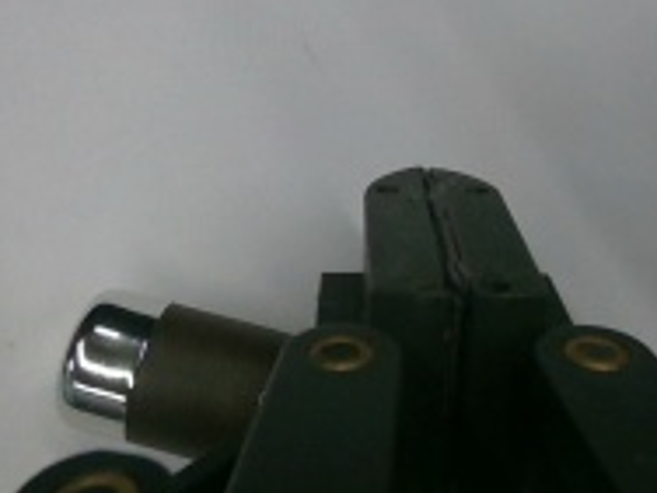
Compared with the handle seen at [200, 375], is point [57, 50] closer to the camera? no
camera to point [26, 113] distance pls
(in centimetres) 12.8 centimetres
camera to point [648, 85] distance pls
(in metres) 0.131 metres
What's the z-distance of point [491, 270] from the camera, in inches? 3.0 inches
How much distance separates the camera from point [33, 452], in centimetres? 11.3 centimetres
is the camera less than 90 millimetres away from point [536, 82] no
